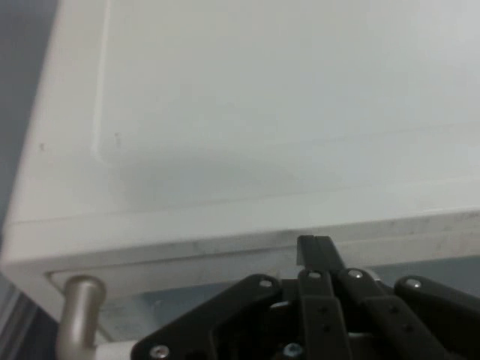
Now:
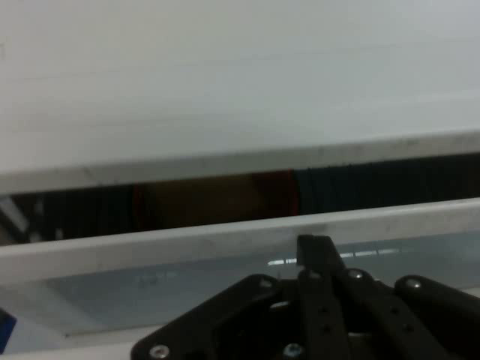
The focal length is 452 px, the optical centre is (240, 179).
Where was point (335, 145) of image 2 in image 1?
[405, 219]
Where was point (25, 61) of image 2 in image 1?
[139, 148]
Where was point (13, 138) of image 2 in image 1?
[137, 216]
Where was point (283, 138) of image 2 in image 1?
[359, 213]
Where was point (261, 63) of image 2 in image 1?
[334, 145]
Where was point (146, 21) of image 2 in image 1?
[233, 110]
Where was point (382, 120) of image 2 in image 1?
[445, 196]
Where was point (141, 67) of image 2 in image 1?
[233, 152]
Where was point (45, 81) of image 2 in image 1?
[156, 166]
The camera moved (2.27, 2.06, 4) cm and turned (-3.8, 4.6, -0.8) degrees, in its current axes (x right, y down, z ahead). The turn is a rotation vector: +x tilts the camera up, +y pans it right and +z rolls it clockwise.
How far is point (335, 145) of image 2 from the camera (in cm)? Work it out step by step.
In image 1: (405, 219)
Lens distortion: small
Without the rotation = (405, 219) rotated by (3.8, -4.6, 0.8) degrees = (364, 190)
Disparity in y = 190 - 145 = 45 px
Pixels from centre = 190 - 179 = 11 px
Depth = (focal length * move down - pixels from centre * move ahead) / disparity = (452 * 2.06 - 11 * 4) / 45 = (931.12 - 44) / 45 = 887.12 / 45 = 19.7 cm
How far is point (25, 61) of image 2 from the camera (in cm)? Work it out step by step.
In image 1: (139, 148)
Lens distortion: small
Without the rotation = (139, 148) rotated by (3.8, -4.6, 0.8) degrees = (100, 115)
Disparity in x = 100 - 25 = 75 px
Pixels from centre = 100 - 240 = -140 px
Depth = (focal length * move right - pixels from centre * move ahead) / disparity = (452 * 2.27 - (-140) * 4) / 75 = (1026.04 - (-560)) / 75 = 1586.04 / 75 = 21.1 cm
